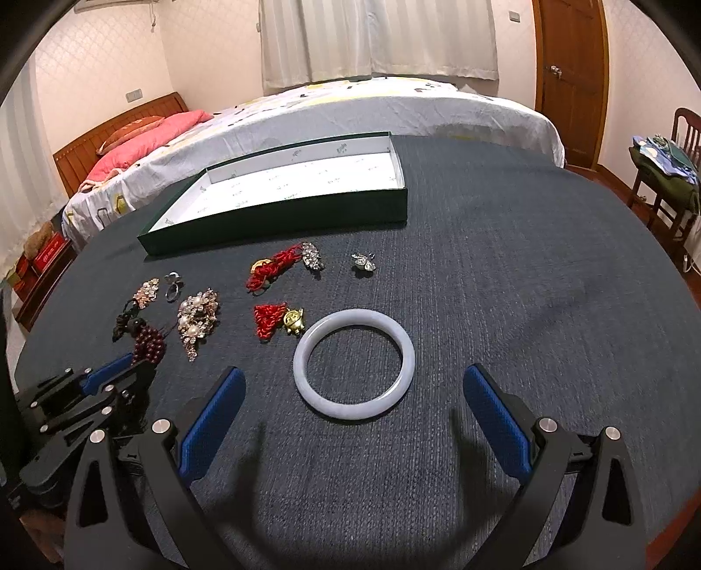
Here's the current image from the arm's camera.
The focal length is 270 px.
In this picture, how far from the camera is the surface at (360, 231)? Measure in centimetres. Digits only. 23.7
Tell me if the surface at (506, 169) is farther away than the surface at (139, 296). Yes
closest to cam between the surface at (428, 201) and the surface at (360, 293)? surface at (360, 293)
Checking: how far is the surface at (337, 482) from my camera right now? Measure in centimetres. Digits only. 10.7
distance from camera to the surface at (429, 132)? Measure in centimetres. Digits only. 49.2
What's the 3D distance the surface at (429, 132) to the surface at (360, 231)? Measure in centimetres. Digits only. 42.1
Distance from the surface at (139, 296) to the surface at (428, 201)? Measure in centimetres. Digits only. 32.2
